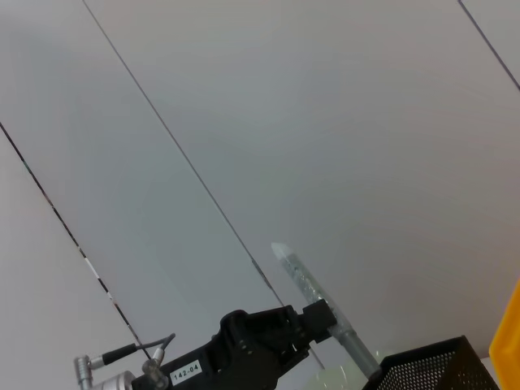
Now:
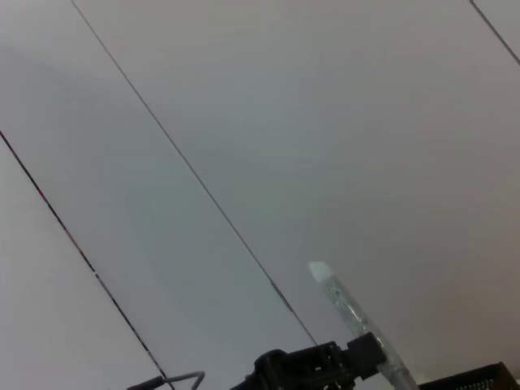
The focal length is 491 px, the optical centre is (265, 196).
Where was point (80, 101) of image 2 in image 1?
[70, 78]
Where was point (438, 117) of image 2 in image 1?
[418, 108]
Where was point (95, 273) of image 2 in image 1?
[79, 247]
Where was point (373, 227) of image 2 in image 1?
[353, 212]
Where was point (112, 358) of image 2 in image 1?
[95, 333]
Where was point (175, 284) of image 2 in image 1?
[160, 263]
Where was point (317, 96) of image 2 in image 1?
[305, 83]
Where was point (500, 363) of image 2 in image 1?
[463, 337]
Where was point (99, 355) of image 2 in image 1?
[82, 330]
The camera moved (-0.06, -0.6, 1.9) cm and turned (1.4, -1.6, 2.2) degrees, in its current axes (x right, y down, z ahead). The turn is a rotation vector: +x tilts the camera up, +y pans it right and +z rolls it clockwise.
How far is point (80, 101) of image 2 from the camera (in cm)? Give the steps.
In image 1: (70, 78)
Lens distortion: small
Corrected for the turn = (70, 78) rotated by (-1.4, 1.6, -2.2) degrees = (83, 99)
Parallax in x = 83 - 80 = 3 px, too small to triangulate
Estimated depth ≈ 79.1 cm
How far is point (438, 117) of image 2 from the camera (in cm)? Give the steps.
In image 1: (418, 108)
Lens distortion: small
Corrected for the turn = (418, 108) rotated by (-1.4, 1.6, -2.2) degrees = (429, 114)
Parallax in x = 429 - 438 = -9 px, too small to triangulate
Estimated depth ≈ 46.4 cm
